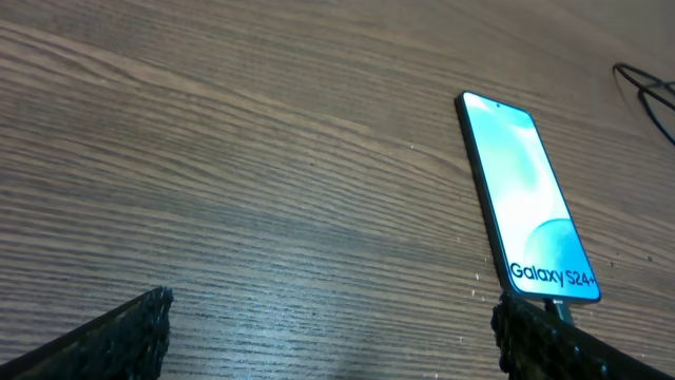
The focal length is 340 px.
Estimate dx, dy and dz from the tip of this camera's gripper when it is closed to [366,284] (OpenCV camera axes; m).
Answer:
(0.014, 0.010, 0.067)

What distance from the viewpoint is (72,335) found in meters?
0.068

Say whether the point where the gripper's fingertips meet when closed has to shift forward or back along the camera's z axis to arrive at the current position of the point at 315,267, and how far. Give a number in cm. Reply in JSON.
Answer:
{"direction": "forward", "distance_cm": 6.1}

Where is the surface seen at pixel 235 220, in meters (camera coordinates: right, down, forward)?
(-0.046, 0.013, 0.153)

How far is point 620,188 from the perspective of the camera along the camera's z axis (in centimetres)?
31.0

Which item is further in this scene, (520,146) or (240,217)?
(520,146)

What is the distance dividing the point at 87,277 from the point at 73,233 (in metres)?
0.018

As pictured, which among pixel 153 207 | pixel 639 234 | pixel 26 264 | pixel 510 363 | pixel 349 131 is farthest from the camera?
pixel 639 234

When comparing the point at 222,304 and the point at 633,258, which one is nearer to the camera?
the point at 222,304

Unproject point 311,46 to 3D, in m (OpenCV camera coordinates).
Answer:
(-0.018, -0.098, 0.232)

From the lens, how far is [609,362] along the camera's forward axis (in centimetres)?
6.0

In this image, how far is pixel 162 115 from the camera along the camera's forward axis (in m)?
0.163

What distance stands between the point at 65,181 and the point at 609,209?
366 mm

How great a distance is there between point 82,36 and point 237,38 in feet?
0.256

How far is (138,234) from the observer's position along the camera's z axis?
13.4 centimetres

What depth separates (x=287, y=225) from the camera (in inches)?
6.35

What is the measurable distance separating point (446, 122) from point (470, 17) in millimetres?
186

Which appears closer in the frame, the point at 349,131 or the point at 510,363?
the point at 510,363

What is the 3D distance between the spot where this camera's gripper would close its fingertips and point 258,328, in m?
0.054

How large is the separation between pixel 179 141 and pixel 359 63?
140 millimetres

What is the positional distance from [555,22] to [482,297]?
1.509ft

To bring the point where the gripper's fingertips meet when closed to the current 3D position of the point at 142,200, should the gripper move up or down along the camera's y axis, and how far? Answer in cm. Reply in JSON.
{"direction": "up", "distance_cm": 3.0}

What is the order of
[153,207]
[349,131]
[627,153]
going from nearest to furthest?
[153,207]
[349,131]
[627,153]

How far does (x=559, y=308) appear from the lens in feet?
0.655

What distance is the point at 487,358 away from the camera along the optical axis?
0.169m

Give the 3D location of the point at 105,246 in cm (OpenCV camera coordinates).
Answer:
(-8.7, 2.1, 12.8)

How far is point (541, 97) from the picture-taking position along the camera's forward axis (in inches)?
13.22
